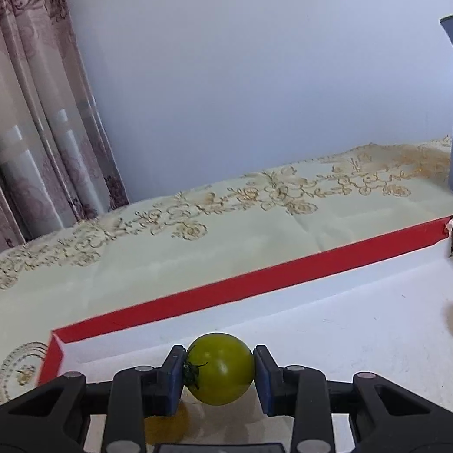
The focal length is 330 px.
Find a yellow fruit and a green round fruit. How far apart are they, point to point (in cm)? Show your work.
Yellow fruit: pixel (160, 428), depth ≈ 14.7 cm
Green round fruit: pixel (218, 367), depth ≈ 12.9 cm
Difference across the image ≈ 4.8 cm
Depth difference = 14.7 − 12.9 = 1.8 cm
Straight-line distance = √(difference across the image² + depth difference²) = √(4.8² + 1.8²) = 5.1 cm
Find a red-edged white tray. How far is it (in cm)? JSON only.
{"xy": [385, 305], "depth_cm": 19.7}
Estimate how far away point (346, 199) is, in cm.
33.1
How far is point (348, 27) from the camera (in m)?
0.636
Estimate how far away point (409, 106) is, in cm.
73.6
